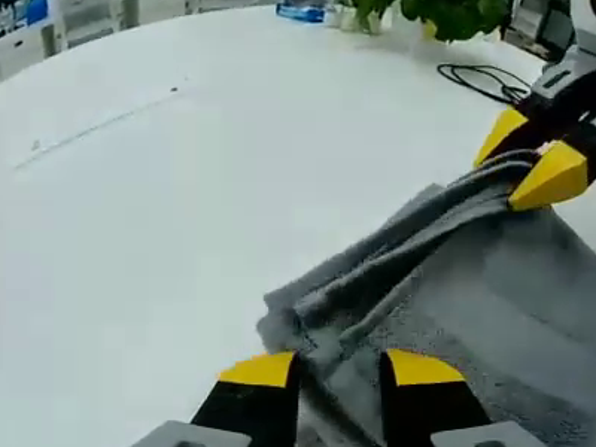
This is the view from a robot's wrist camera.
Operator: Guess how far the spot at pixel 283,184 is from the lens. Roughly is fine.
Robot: roughly 25cm
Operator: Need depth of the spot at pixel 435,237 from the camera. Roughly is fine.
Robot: roughly 15cm
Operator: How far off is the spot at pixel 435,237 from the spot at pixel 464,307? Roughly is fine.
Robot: roughly 4cm
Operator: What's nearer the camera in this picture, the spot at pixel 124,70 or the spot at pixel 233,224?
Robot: the spot at pixel 233,224
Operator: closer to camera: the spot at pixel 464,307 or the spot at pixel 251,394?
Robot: the spot at pixel 251,394
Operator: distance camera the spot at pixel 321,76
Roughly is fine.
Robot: roughly 43cm
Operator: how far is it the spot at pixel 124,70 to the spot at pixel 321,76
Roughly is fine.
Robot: roughly 34cm
